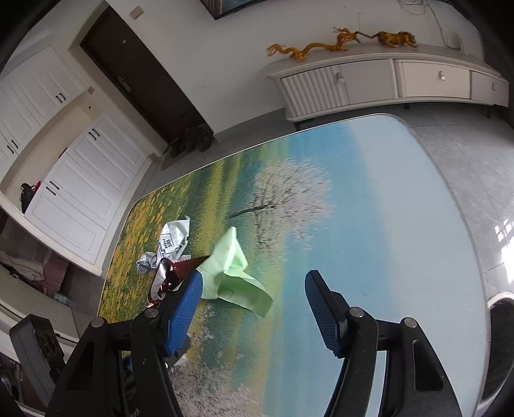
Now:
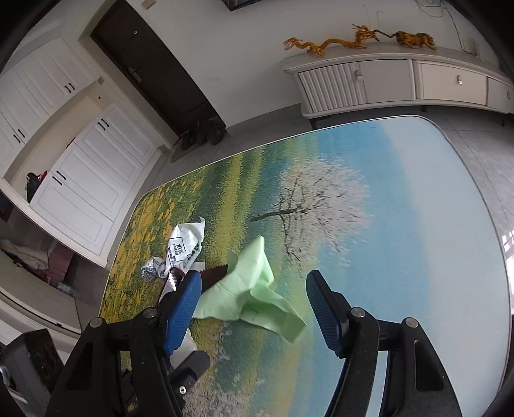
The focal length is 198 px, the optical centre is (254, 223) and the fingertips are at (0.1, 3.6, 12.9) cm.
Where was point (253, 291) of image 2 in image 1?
[227, 271]
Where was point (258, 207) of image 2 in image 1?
[236, 206]
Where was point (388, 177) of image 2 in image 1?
[350, 172]
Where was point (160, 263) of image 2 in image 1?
[152, 256]
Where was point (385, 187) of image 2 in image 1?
[347, 181]
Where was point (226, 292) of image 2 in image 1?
[205, 273]
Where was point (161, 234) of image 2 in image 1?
[153, 235]
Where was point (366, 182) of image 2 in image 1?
[329, 178]
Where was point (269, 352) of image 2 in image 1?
[245, 328]
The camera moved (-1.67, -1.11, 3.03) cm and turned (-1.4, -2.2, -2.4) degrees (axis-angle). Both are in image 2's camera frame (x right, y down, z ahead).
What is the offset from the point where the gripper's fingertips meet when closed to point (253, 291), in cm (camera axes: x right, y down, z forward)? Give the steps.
Match in image 1: (227, 271)
Lens distortion: small
Corrected for the turn = (227, 271) rotated by (1.4, 2.2, 2.4) degrees = (233, 265)
Shift in y = 265 - 291 = -26 px
Pixels from centre = 265 - 223 = 42 px
Depth = (focal length · move down - pixels from centre · move ahead) / shift = (198 · (-1.11) - 42 · 3.03) / (-26) = (-219.78 - 127.26) / (-26) = -347.04 / (-26) = 13.3 cm
Right of the camera = (x - centre x) · depth / focal length = (253 - 254) · 13.3 / 198 = -0.1 cm
Down from the camera = (y - centre y) · depth / focal length = (291 - 223) · 13.3 / 198 = 4.6 cm
From the fingertips = (right, down, depth) - fingertips = (-0.1, 4.6, 13.3) - (0.1, 3.6, 12.9) = (-0.2, 1.0, 0.4) cm
If I closed now, would that point be between the fingertips? maybe
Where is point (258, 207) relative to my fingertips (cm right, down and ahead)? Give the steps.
Match in image 1: (236, 206)
Lens distortion: small
Corrected for the turn = (236, 206) rotated by (1.4, 2.2, 2.4) degrees = (244, 201)
Shift in x = 244 - 258 = -14 px
Pixels from centre = 244 - 254 = -10 px
Depth = (focal length · move right - pixels from centre · move ahead) / shift = (198 · (-1.67) - (-10) · 3.03) / (-14) = (-330.66 - (-30.3)) / (-14) = -300.36 / (-14) = 21.5 cm
Right of the camera = (x - centre x) · depth / focal length = (258 - 254) · 21.5 / 198 = 0.4 cm
Down from the camera = (y - centre y) · depth / focal length = (207 - 223) · 21.5 / 198 = -1.7 cm
From the fingertips = (right, down, depth) - fingertips = (0.4, -1.7, 21.5) - (0.1, 3.6, 12.9) = (0.3, -5.3, 8.6) cm
If I closed now, would that point be between the fingertips? no
